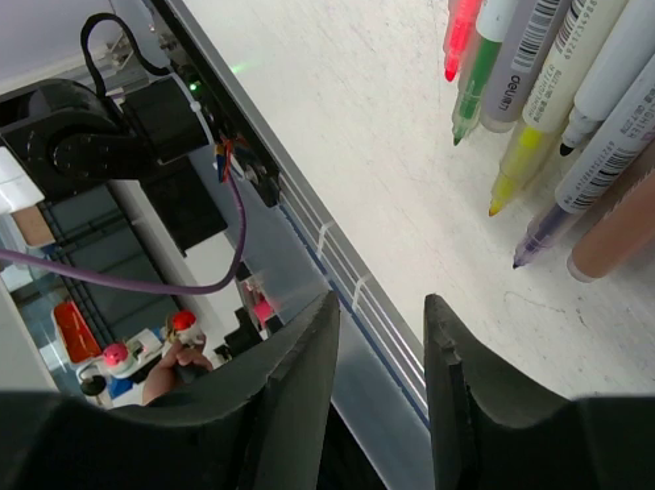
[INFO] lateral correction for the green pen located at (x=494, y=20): Right 2.7 cm
